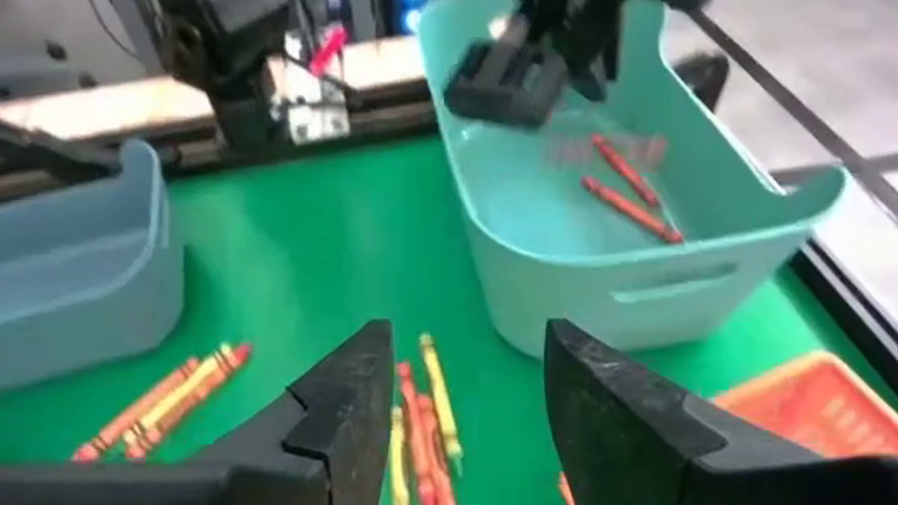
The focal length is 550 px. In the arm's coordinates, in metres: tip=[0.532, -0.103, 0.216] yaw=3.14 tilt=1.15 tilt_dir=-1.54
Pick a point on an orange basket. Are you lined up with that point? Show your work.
Orange basket: pixel (809, 402)
Going straight down, the gripper lands: below the picture
Gap right in the picture ≈ 0.167 m
Gap up in the picture ≈ 0.079 m
Picture right, in the arm's axes = (cos(yaw), sin(yaw)) = (cos(3.14), sin(3.14)) = (-1.000, 0.002)
Picture up, in the arm's axes = (-sin(yaw), cos(yaw)) = (-0.002, -1.000)
Move = gap right * picture right + gap up * picture up = 0.167 * (-1.000, 0.002) + 0.079 * (-0.002, -1.000) = (-0.167, -0.079) m
Target = tip + move = (0.532, -0.103) + (-0.167, -0.079) = (0.365, -0.182) m
Length of the move = sqrt((-0.167)^2 + (-0.079)^2) = 0.185 m
Lined up (within 0.02 m)? 0.185 >= 0.02, so no
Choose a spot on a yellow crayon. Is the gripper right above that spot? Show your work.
Yellow crayon: pixel (448, 422)
Going straight down, the gripper lands: below the picture
Gap right in the picture ≈ -0.016 m
Gap up in the picture ≈ 0.089 m
Picture right, in the arm's axes = (cos(yaw), sin(yaw)) = (cos(3.14), sin(3.14)) = (-1.000, 0.002)
Picture up, in the arm's axes = (-sin(yaw), cos(yaw)) = (-0.002, -1.000)
Move = gap right * picture right + gap up * picture up = -0.016 * (-1.000, 0.002) + 0.089 * (-0.002, -1.000) = (0.016, -0.089) m
Target = tip + move = (0.532, -0.103) + (0.016, -0.089) = (0.548, -0.192) m
Length of the move = sqrt(0.016^2 + (-0.089)^2) = 0.090 m
Lined up (within 0.02 m)? 0.090 >= 0.02, so no
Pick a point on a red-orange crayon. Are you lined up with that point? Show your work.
Red-orange crayon: pixel (590, 183)
Going straight down, the gripper lands: below the picture
Gap right in the picture ≈ 0.101 m
Gap up in the picture ≈ 0.280 m
Picture right, in the arm's axes = (cos(yaw), sin(yaw)) = (cos(3.14), sin(3.14)) = (-1.000, 0.002)
Picture up, in the arm's axes = (-sin(yaw), cos(yaw)) = (-0.002, -1.000)
Move = gap right * picture right + gap up * picture up = 0.101 * (-1.000, 0.002) + 0.280 * (-0.002, -1.000) = (-0.102, -0.280) m
Target = tip + move = (0.532, -0.103) + (-0.102, -0.280) = (0.430, -0.383) m
Length of the move = sqrt((-0.102)^2 + (-0.280)^2) = 0.298 m
Lined up (within 0.02 m)? 0.298 >= 0.02, so no
